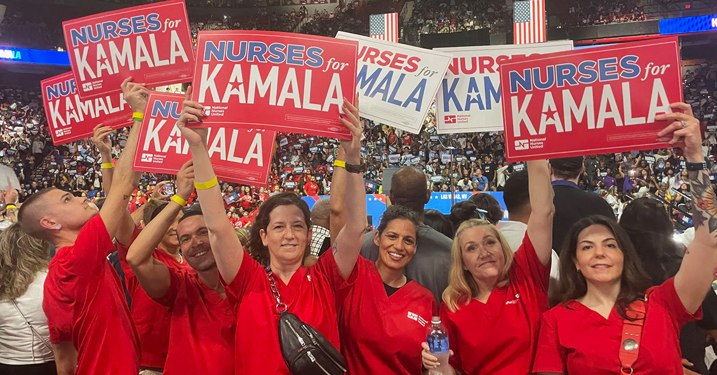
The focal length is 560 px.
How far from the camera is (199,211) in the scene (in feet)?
9.21

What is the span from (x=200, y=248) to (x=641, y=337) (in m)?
1.96

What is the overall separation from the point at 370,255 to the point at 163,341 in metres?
1.20

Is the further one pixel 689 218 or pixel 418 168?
pixel 689 218

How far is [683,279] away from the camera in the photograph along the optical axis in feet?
7.12

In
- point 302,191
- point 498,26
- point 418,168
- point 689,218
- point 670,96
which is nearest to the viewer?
point 670,96

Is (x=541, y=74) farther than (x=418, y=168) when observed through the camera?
No

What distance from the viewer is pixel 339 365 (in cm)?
233

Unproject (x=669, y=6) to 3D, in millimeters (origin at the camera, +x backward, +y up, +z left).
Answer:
(-21594, 7031, -12059)

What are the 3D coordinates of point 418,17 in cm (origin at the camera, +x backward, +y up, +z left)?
(-2434, 746, -262)

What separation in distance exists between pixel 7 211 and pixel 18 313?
383 centimetres

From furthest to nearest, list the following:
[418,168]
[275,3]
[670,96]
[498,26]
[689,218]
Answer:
[275,3] > [498,26] > [689,218] > [418,168] > [670,96]

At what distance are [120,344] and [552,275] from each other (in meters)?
2.16

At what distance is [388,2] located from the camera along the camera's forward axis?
26156 mm

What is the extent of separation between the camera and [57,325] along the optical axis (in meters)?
2.64

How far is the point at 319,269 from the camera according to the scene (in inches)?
101

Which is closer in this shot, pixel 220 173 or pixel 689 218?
pixel 220 173

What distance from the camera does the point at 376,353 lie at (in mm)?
2584

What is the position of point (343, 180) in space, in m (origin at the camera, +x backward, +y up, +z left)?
(-2.78, 0.03, 0.07)

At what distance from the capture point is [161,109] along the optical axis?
10.3 ft

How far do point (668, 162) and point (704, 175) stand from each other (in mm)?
12263

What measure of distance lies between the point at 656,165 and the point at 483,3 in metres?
12.9

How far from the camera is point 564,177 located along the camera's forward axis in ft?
11.4
